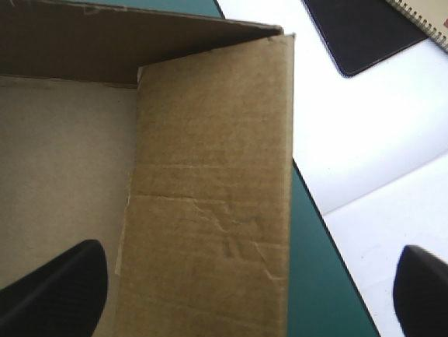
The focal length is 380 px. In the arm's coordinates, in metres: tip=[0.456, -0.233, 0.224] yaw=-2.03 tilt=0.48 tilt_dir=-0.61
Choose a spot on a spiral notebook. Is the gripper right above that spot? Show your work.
Spiral notebook: at (442, 26)
Going straight down, the gripper lands at: (226, 229)
Error right in the picture ≈ 0.238 m
Error up in the picture ≈ 0.231 m
Picture right, in the arm's axes = (cos(yaw), sin(yaw)) = (cos(-2.03), sin(-2.03)) = (-0.443, -0.896)
Picture up, in the arm's axes = (-sin(yaw), cos(yaw)) = (0.896, -0.443)
Move = error right · picture right + error up · picture up = 0.238 · (-0.443, -0.896) + 0.231 · (0.896, -0.443) = (0.102, -0.316) m
Goal = tip + move = (0.456, -0.233) + (0.102, -0.316) = (0.558, -0.549) m
Distance to move = √(0.102² + (-0.316)²) = 0.332 m
Lined up (within 0.02 m)? 0.332 ≥ 0.02, so no
